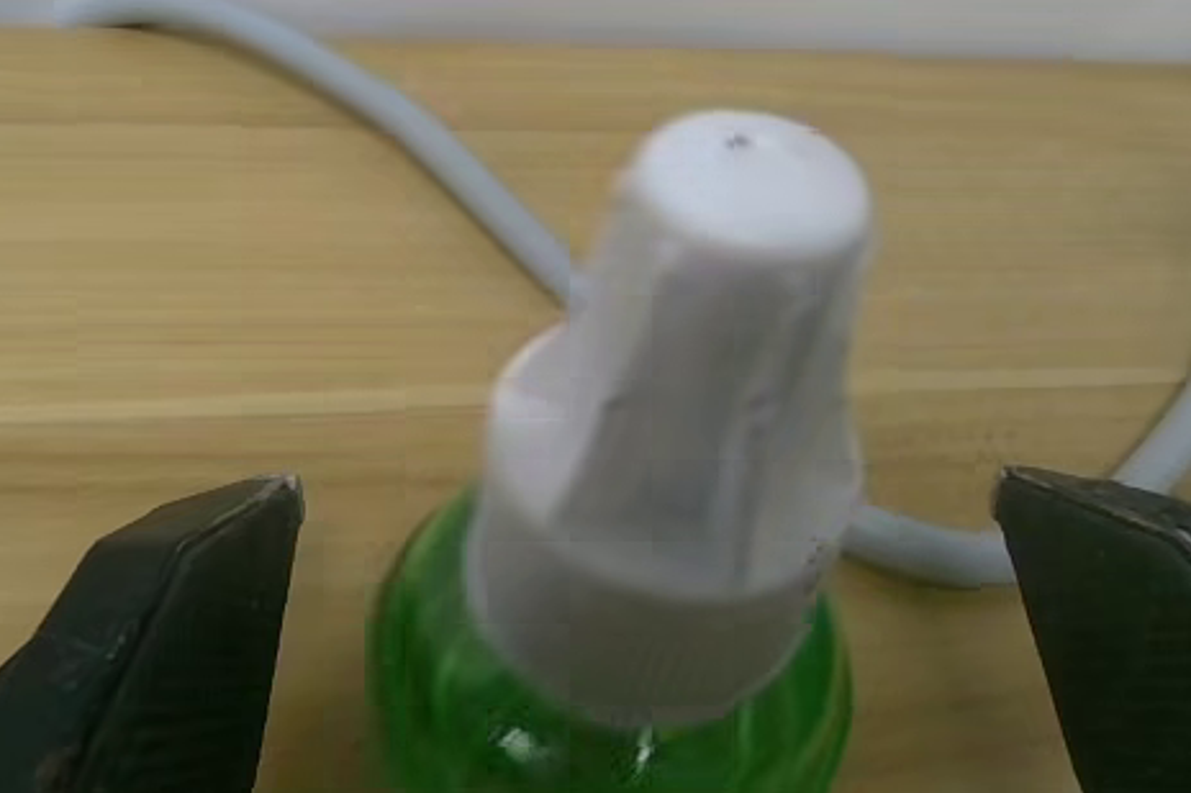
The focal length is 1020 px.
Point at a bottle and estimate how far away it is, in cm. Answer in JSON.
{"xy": [612, 668], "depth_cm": 7.1}
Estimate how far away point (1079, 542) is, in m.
0.085
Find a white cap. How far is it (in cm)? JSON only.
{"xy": [668, 496], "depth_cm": 6.1}
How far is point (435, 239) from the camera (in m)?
0.155
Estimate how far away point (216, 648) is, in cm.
7.6
